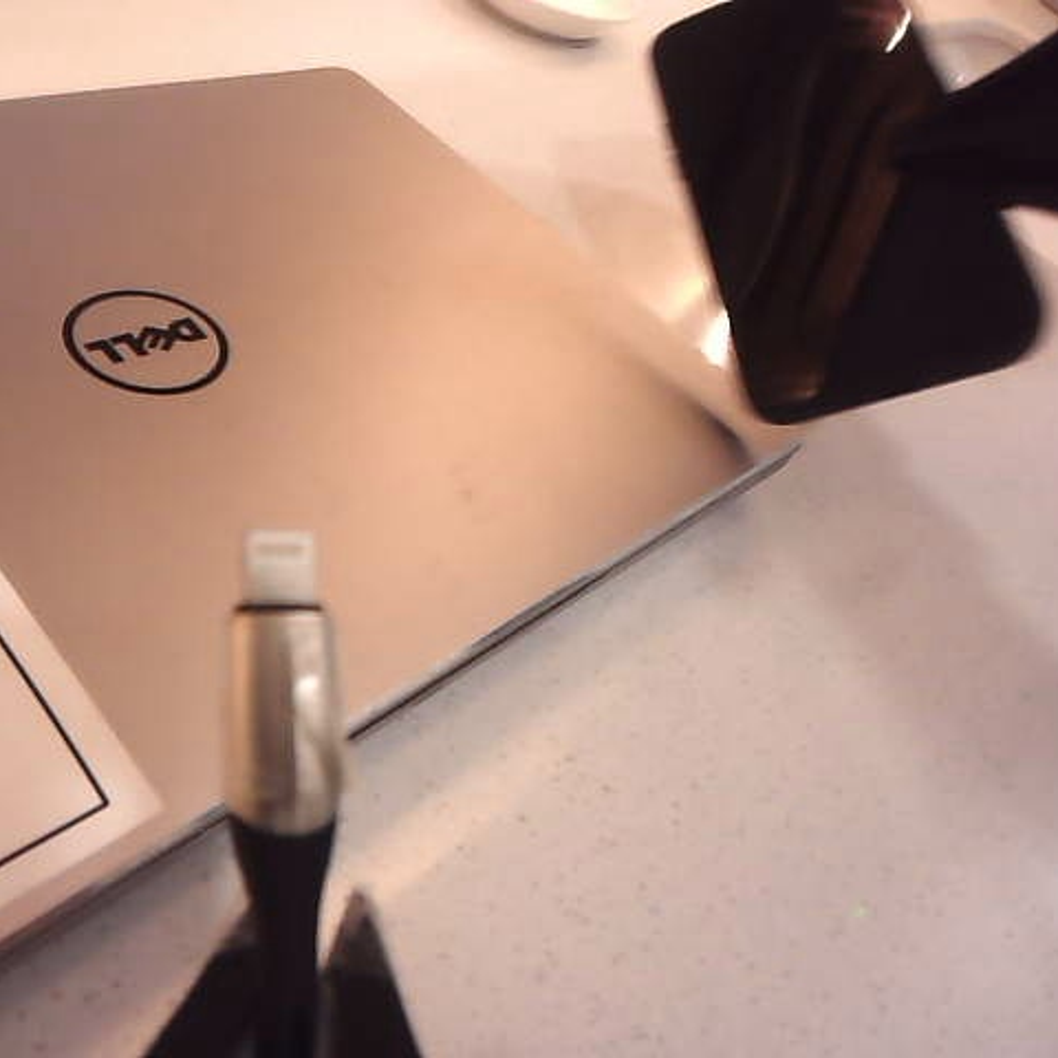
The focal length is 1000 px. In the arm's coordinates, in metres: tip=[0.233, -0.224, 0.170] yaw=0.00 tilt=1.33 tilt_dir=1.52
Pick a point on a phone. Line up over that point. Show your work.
Phone: at (838, 208)
Going straight down, the gripper lands at: (304, 932)
Error right in the picture ≈ 0.141 m
Error up in the picture ≈ 0.243 m
Picture right, in the arm's axes = (cos(yaw), sin(yaw)) = (cos(0.00), sin(0.00)) = (1.000, 0.000)
Picture up, in the arm's axes = (-sin(yaw), cos(yaw)) = (0.000, 1.000)
Move = error right × picture right + error up × picture up = 0.141 × (1.000, 0.000) + 0.243 × (0.000, 1.000) = (0.141, 0.243) m
Target = tip + move = (0.233, -0.224) + (0.141, 0.243) = (0.374, 0.019) m
Length of the move = √(0.141² + 0.243²) = 0.281 m
Lined up before moving (within 0.02 m)? 0.281 ≥ 0.02, so no
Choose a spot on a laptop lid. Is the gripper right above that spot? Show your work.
Laptop lid: at (120, 353)
Going straight down, the gripper lands at: (304, 932)
Error right in the picture ≈ -0.051 m
Error up in the picture ≈ 0.165 m
Picture right, in the arm's axes = (cos(yaw), sin(yaw)) = (cos(0.00), sin(0.00)) = (1.000, 0.000)
Picture up, in the arm's axes = (-sin(yaw), cos(yaw)) = (0.000, 1.000)
Move = error right × picture right + error up × picture up = -0.051 × (1.000, 0.000) + 0.165 × (0.000, 1.000) = (-0.051, 0.165) m
Target = tip + move = (0.233, -0.224) + (-0.051, 0.165) = (0.182, -0.059) m
Length of the move = √((-0.051)² + 0.165²) = 0.173 m
Lined up (within 0.02 m)? 0.173 ≥ 0.02, so no
